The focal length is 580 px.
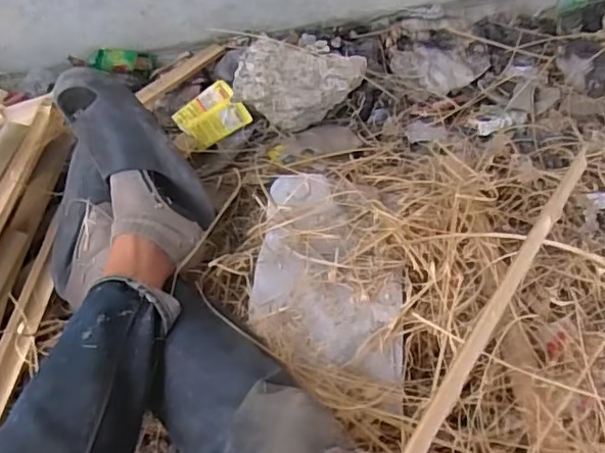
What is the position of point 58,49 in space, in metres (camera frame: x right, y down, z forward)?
(-0.463, -0.337, 1.092)

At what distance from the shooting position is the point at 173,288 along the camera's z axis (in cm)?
70.9

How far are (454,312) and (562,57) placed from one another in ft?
2.333

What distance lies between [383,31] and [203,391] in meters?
0.854

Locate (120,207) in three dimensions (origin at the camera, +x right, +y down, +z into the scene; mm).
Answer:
(-237, -25, 749)

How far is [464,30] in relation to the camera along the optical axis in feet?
3.933

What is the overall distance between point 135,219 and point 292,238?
0.686ft

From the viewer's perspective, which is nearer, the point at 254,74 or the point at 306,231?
the point at 306,231

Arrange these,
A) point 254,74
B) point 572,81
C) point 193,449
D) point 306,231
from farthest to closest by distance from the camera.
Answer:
point 572,81
point 254,74
point 306,231
point 193,449

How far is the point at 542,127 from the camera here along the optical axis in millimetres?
1049

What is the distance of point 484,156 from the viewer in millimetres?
995

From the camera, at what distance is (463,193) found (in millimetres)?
798

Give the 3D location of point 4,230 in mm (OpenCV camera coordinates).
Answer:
(-406, 5, 784)

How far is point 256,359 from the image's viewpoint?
0.606 m

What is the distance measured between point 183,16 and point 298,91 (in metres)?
0.288

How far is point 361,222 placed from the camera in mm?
777

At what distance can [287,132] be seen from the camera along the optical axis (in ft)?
3.469

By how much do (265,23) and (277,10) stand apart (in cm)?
3.5

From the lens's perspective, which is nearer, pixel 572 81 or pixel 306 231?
pixel 306 231

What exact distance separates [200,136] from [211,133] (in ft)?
0.065

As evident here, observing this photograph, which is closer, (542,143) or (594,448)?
(594,448)

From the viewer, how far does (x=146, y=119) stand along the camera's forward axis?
2.481ft

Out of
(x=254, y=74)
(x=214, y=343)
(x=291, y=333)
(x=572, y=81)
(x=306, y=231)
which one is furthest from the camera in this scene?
(x=572, y=81)
